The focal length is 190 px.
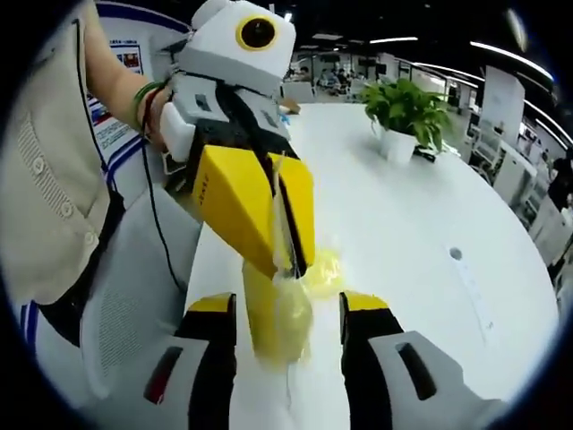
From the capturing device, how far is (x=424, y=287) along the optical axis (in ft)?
0.911

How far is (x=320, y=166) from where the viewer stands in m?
0.632

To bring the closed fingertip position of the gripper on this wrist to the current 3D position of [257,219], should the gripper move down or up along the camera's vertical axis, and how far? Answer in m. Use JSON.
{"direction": "up", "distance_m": 0.053}

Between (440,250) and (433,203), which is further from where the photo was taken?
(433,203)

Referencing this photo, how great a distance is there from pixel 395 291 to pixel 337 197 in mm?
290

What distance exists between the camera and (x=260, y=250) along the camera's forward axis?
0.211 feet

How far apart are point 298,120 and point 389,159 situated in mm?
692

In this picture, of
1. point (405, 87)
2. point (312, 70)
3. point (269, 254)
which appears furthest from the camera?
point (312, 70)

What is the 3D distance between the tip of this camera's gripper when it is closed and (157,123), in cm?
20.1

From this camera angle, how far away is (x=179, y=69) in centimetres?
8.3

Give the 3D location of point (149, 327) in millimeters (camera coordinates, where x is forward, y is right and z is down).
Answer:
(220, -244, 204)

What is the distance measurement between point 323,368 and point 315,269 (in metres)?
0.168

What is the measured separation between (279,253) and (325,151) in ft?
2.366

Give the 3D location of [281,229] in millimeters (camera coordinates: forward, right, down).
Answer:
(67, -2, 6)

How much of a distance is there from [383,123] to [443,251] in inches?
18.69

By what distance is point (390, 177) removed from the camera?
22.07 inches

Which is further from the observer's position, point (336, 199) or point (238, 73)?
point (336, 199)

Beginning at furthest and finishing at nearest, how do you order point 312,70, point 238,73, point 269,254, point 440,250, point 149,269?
1. point 312,70
2. point 440,250
3. point 149,269
4. point 238,73
5. point 269,254

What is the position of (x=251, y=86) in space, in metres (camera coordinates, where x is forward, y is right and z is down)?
(0.119, -0.028, -0.095)

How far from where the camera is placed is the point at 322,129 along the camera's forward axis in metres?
0.952

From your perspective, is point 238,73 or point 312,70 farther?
point 312,70

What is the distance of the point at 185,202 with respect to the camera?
6.247 feet

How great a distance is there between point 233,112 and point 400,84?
631 millimetres

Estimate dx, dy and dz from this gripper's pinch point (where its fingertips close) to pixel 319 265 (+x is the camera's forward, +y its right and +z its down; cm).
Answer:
(17.7, 4.1, 3.4)

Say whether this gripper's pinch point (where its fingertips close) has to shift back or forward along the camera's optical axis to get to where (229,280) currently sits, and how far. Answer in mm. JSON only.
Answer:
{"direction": "forward", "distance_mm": 209}

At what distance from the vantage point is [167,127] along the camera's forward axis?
73mm

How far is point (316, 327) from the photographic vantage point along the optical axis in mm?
261
